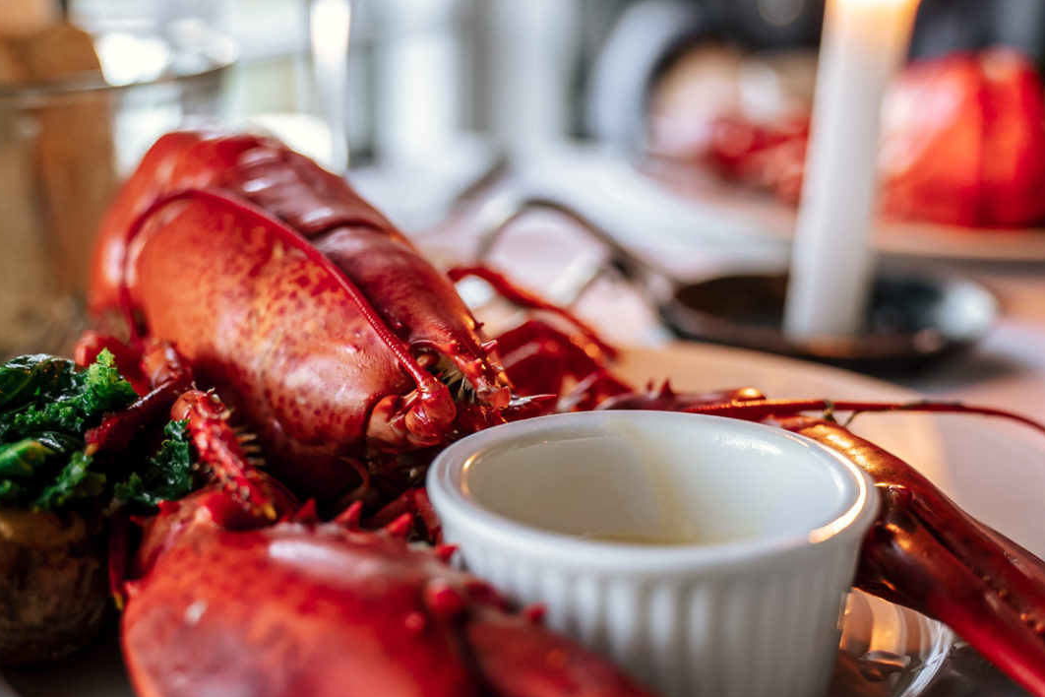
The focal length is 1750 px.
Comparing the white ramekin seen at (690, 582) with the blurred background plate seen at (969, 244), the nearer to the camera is the white ramekin.
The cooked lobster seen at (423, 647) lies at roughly 30 cm from the camera.
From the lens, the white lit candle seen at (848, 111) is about 61 cm away.
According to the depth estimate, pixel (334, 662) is 30 cm from the camera.
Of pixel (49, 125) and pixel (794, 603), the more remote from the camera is pixel (49, 125).
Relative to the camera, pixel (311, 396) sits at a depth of 44 cm.
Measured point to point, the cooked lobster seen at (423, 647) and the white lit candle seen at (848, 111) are 37 cm apart.
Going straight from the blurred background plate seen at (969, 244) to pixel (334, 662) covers 50 cm.
